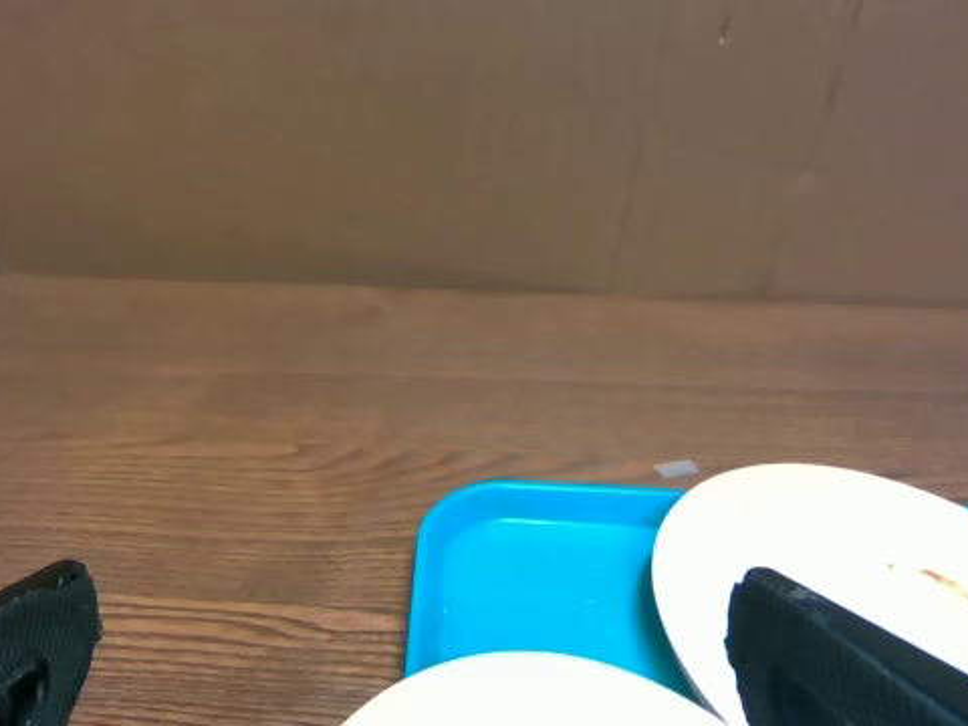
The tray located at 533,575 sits 236 mm from the gripper's fingertips.
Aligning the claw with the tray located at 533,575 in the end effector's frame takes 57 mm right and 157 mm down.
